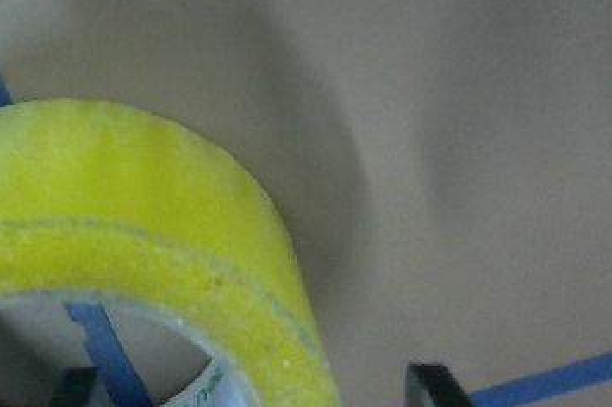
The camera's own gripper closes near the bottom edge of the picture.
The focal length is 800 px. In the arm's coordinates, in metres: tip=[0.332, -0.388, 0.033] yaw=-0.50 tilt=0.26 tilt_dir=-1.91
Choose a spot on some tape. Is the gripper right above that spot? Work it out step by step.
Tape: at (69, 202)
Where the gripper would land: (252, 406)
Offset right in the image ≈ -0.033 m
Offset up in the image ≈ 0.047 m
Image right, in the arm's axes = (cos(yaw), sin(yaw)) = (cos(-0.50), sin(-0.50)) = (0.878, -0.479)
Image up, in the arm's axes = (-sin(yaw), cos(yaw)) = (0.479, 0.878)
Move = offset right * image right + offset up * image up = -0.033 * (0.878, -0.479) + 0.047 * (0.479, 0.878) = (-0.006, 0.057) m
Target = tip + move = (0.332, -0.388) + (-0.006, 0.057) = (0.326, -0.331) m
Length of the move = sqrt((-0.006)^2 + 0.057^2) = 0.057 m
Lined up (within 0.02 m)? 0.057 >= 0.02, so no
